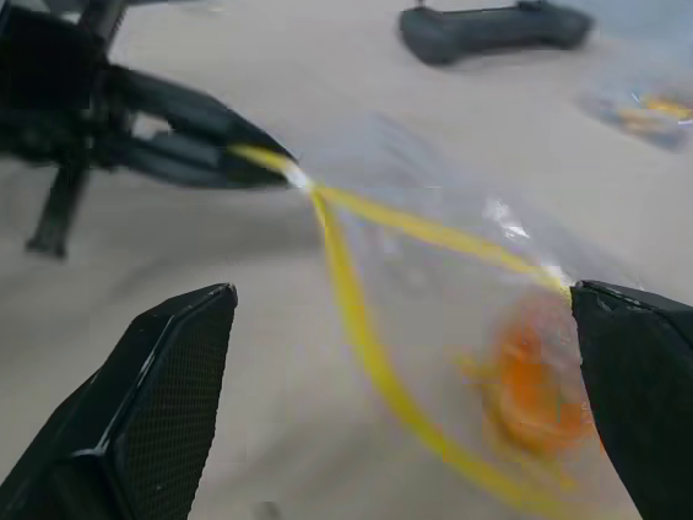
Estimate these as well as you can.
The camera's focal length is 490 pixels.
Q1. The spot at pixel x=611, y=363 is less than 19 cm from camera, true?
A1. yes

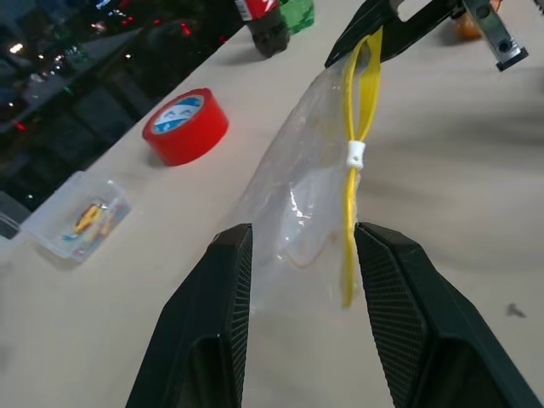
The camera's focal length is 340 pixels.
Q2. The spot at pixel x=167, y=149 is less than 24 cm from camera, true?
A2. no

